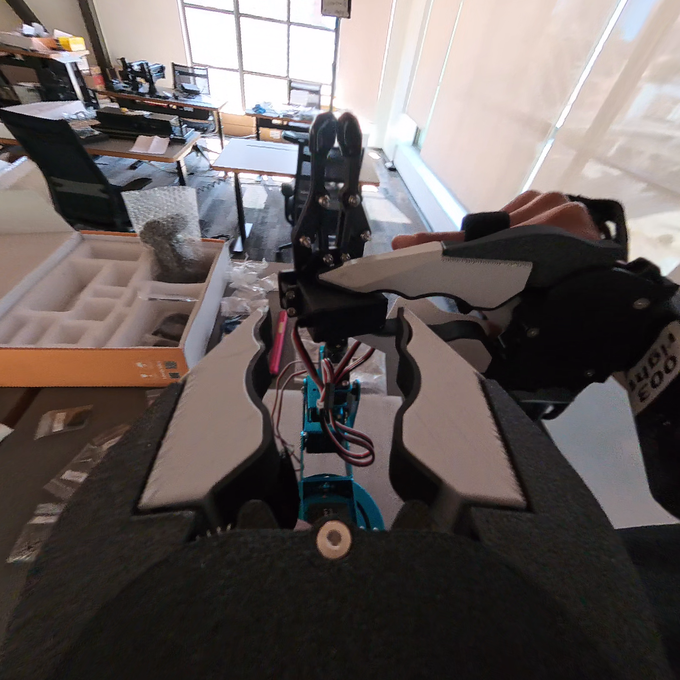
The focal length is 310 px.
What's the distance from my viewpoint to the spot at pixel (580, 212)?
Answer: Approx. 6.5 inches.
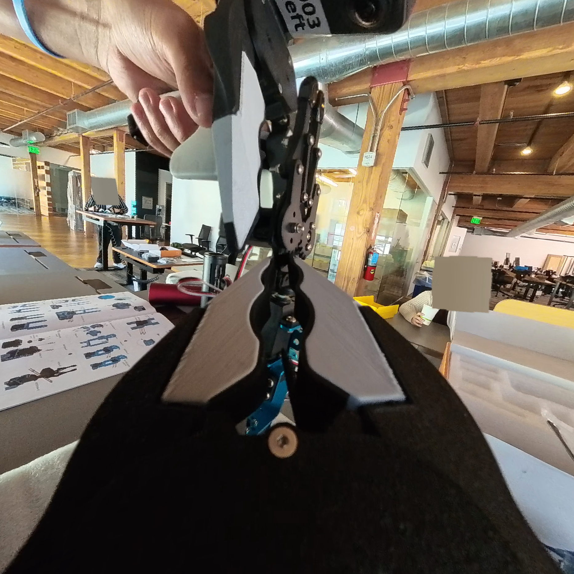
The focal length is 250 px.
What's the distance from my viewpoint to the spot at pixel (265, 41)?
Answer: Approx. 5.6 inches.
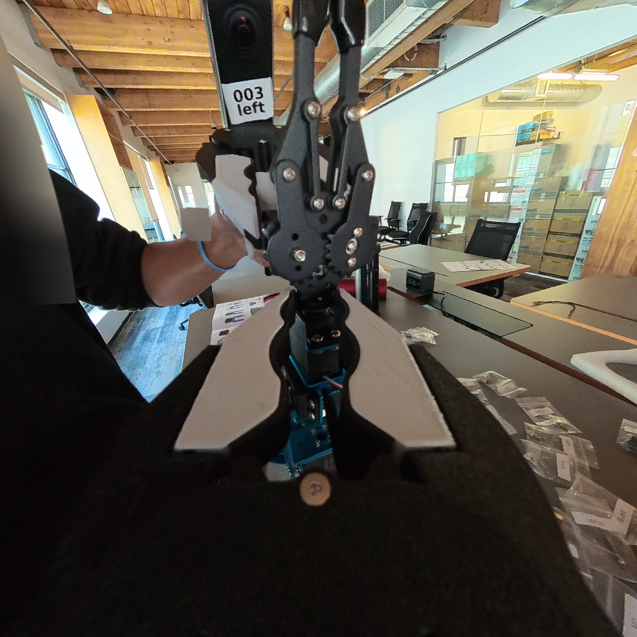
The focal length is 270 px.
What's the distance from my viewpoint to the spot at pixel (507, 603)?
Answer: Approx. 1.5 inches.
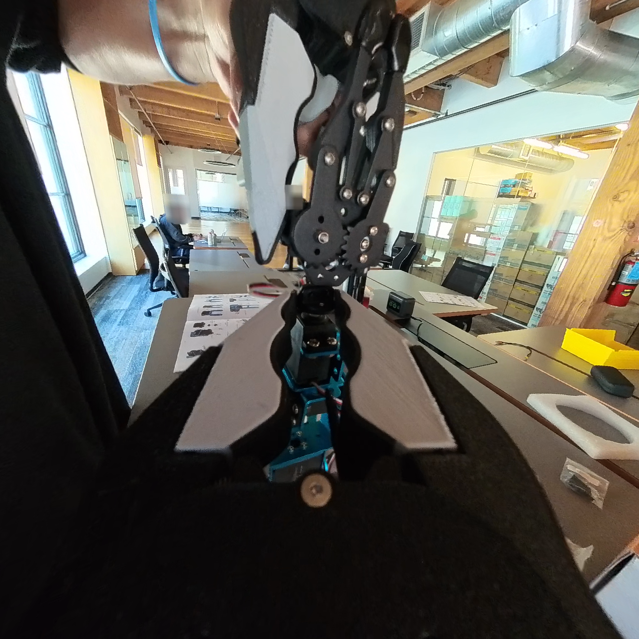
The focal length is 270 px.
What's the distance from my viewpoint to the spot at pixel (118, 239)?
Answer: Approx. 161.1 inches.
